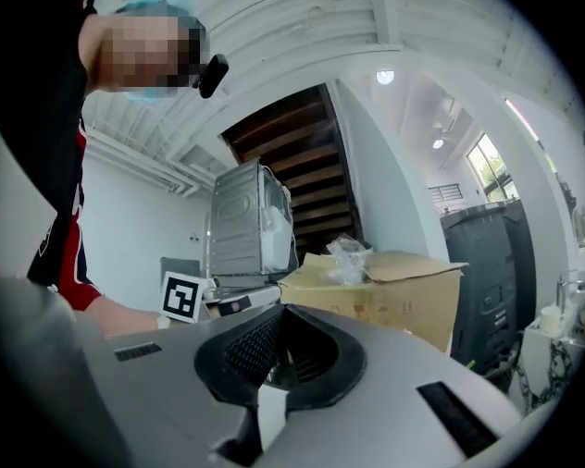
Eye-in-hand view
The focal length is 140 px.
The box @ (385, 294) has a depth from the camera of 0.29 m.
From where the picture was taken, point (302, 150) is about 1.56 m away.
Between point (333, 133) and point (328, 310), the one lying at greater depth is point (333, 133).
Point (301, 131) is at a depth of 1.38 m.
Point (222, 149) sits 1.48 m from the camera.
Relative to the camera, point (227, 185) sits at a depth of 1.01 m.
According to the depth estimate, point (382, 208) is 0.94 m from the camera.
